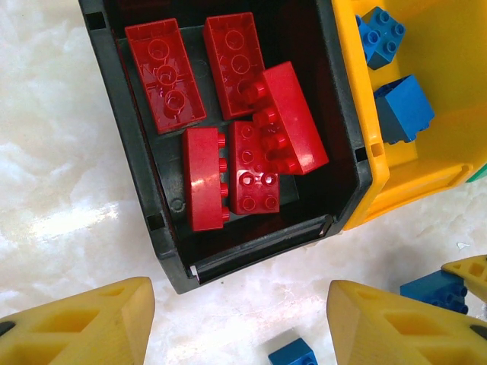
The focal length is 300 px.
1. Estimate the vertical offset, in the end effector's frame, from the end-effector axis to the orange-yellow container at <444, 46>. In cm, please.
up by 6.8 centimetres
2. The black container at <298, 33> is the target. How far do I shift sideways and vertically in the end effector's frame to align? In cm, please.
right by 3.4 centimetres / up by 7.5 centimetres
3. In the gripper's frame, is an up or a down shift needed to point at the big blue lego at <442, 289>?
down
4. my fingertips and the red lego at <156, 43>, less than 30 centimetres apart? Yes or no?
yes
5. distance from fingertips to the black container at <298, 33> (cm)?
15.2 centimetres
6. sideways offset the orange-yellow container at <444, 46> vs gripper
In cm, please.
right by 14.9 centimetres
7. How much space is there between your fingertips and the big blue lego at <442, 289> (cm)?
22.4 centimetres
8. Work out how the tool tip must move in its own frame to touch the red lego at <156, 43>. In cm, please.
left by 5.2 centimetres / up by 7.0 centimetres / forward by 13.3 centimetres
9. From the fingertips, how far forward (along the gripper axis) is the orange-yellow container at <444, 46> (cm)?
17.2 centimetres
